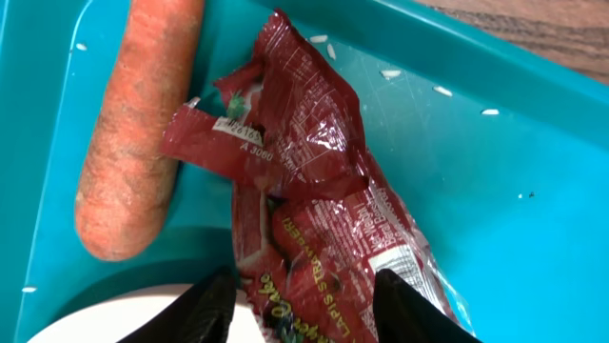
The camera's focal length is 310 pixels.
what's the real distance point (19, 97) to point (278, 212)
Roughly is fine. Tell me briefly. Looks like 103 millimeters.
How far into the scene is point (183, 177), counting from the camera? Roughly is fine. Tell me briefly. Close to 126 millimeters.
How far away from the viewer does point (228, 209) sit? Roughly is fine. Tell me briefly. The camera is 128 millimeters from point (228, 209).
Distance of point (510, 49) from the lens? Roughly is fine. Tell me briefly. It's 97 millimeters away.
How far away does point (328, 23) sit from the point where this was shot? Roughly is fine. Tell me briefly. 108 millimeters.
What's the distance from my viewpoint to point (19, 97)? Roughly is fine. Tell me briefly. Looks like 110 millimeters.
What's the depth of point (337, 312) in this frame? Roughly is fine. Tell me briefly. 100 millimeters.
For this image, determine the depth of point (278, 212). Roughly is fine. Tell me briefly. Point (278, 212) sits about 100 millimeters away.
